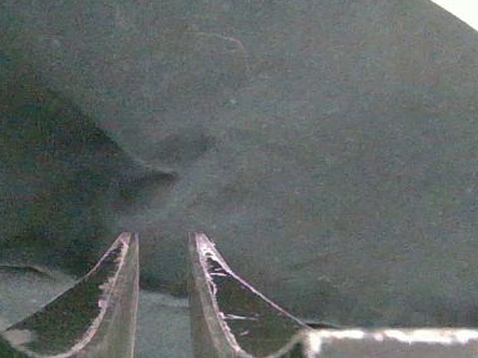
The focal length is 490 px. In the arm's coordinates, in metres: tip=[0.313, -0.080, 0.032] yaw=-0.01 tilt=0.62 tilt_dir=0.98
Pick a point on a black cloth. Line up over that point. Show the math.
Black cloth: pixel (165, 62)
Spot straight below the gripper: (138, 214)
Offset right in the image ≈ 0.009 m
Offset up in the image ≈ 0.051 m
Image right, in the arm's axes = (cos(yaw), sin(yaw)) = (cos(-0.01), sin(-0.01)) = (1.000, -0.010)
Image up, in the arm's axes = (-sin(yaw), cos(yaw)) = (0.010, 1.000)
Move = offset right · image right + offset up · image up = 0.009 · (1.000, -0.010) + 0.051 · (0.010, 1.000) = (0.010, 0.051) m
Target = tip + move = (0.313, -0.080) + (0.010, 0.051) = (0.323, -0.029) m
Length of the move = √(0.010² + 0.051²) = 0.052 m
Lined up already (within 0.02 m)? 0.052 ≥ 0.02, so no
